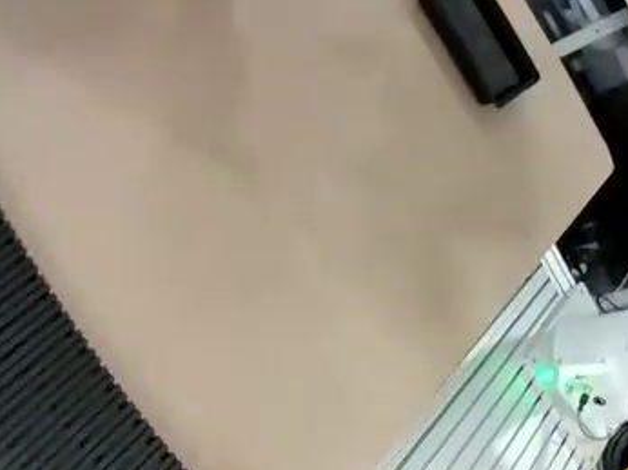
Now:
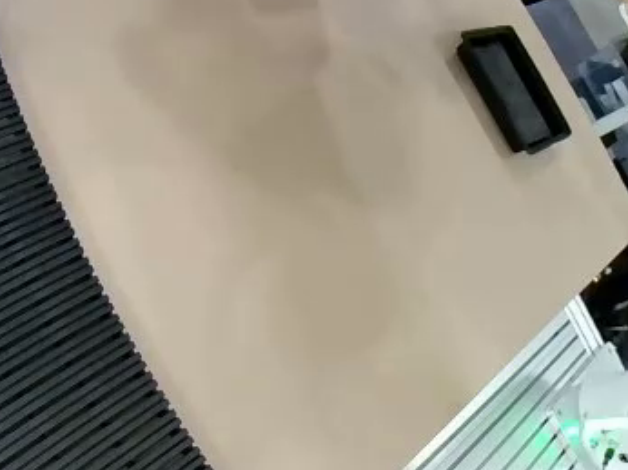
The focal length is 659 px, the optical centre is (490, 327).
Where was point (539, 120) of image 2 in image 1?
[508, 68]
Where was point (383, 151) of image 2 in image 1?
[346, 121]
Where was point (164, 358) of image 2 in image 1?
[140, 377]
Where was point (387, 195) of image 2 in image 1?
[352, 168]
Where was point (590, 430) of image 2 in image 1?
[565, 376]
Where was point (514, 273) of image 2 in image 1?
[485, 233]
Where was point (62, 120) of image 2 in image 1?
[9, 139]
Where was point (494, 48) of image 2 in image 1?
out of view
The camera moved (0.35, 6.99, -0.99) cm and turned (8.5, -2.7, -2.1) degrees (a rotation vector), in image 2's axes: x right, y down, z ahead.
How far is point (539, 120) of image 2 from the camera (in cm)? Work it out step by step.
Same point in image 1: (508, 68)
Lens distortion: too large to triangulate
Depth by eye: about 92.5 cm
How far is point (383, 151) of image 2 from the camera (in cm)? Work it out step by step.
Same point in image 1: (346, 121)
Lens distortion: too large to triangulate
Depth by eye: about 68.4 cm
